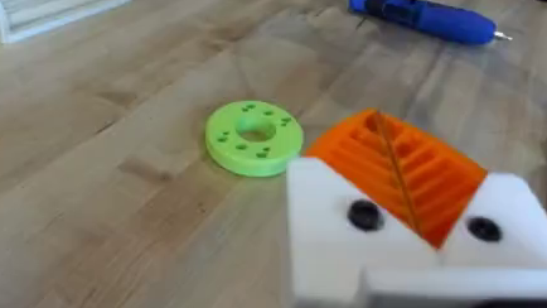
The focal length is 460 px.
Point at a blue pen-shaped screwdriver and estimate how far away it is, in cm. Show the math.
Position in the image: (460, 25)
Edges: (349, 0), (509, 37)
Apparent size = √((509 − 349)² + (37 − 0)²) = 164 px
True size ≈ 24.6 cm
Depth = focal length × true size ÷ apparent size = 460 × 24.6 ÷ 164 = 69.0 cm
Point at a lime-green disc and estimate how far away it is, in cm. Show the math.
Position in the image: (253, 131)
Edges: (206, 138), (303, 138)
Apparent size = 303 − 206 = 97 px
True size ≈ 8.8 cm
Depth = focal length × true size ÷ apparent size = 460 × 8.8 ÷ 97 = 41.7 cm
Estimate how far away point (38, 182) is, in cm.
37.1
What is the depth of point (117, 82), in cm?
49.3
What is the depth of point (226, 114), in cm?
43.8
